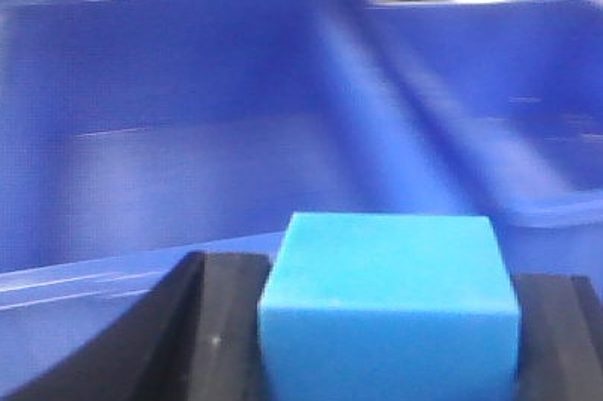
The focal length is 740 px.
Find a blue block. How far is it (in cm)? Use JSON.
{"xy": [390, 311], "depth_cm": 9.9}
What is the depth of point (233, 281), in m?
0.108
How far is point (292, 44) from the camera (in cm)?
81.9
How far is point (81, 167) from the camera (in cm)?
81.1
